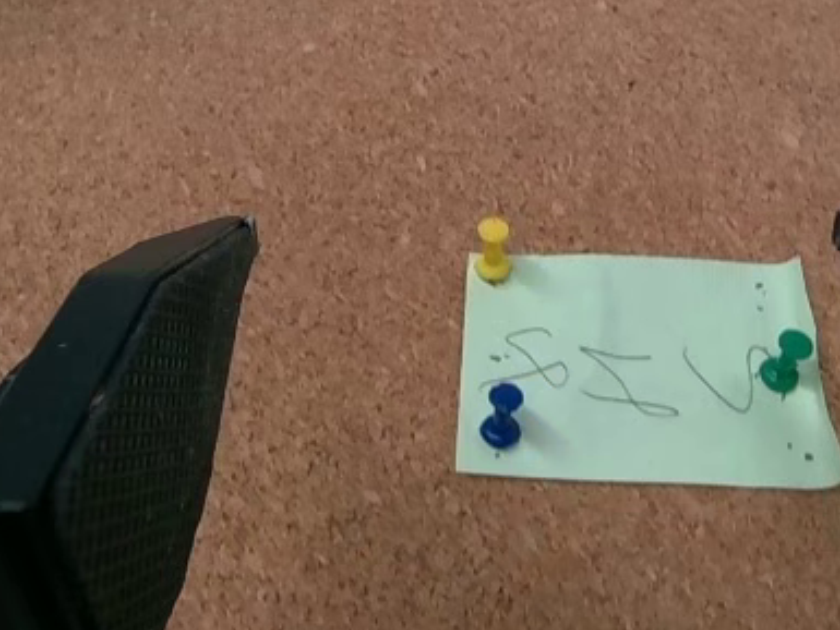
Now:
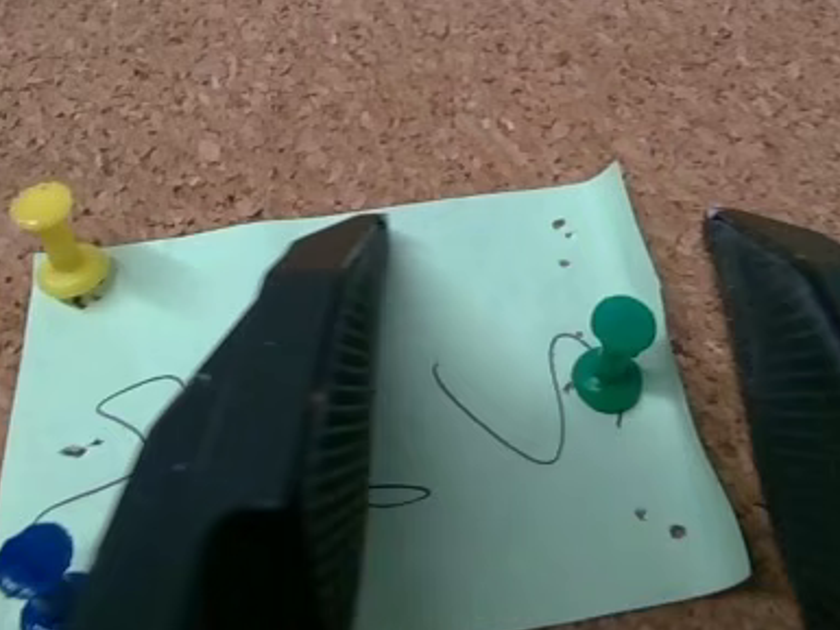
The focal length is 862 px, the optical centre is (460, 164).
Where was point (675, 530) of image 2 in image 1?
[807, 456]
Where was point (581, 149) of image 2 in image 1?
[776, 244]
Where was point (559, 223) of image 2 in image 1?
[759, 285]
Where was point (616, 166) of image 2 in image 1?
[797, 258]
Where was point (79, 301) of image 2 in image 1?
[492, 282]
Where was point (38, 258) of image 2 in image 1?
[474, 255]
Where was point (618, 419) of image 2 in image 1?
[782, 396]
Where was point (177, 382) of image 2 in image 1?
[547, 333]
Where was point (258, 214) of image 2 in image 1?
[587, 250]
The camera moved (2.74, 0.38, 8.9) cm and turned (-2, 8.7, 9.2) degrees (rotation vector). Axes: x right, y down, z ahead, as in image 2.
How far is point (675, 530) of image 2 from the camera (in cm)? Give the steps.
In image 1: (807, 456)
Lens distortion: small
Without the rotation = (807, 456) rotated by (2, -8.7, -9.2) degrees = (697, 364)
Parallax in y = 364 − 530 = -166 px
Pixels from centre = 364 − 164 = 200 px
Depth = (focal length × move down − pixels from centre × move ahead) / parallax = (862 × 0.38 − 200 × 8.9) / (-166) = (327.56 − 1780) / (-166) = -1452.44 / (-166) = 8.7 cm
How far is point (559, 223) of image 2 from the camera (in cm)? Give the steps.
In image 1: (759, 285)
Lens distortion: small
Without the rotation = (759, 285) rotated by (2, -8.7, -9.2) degrees = (631, 213)
Parallax in x = 631 − 559 = 72 px
Pixels from centre = 631 − 460 = 171 px
Depth = (focal length × move right − pixels from centre × move ahead) / parallax = (862 × 2.74 − 171 × 8.9) / 72 = (2361.88 − 1521.9) / 72 = 839.98 / 72 = 11.7 cm
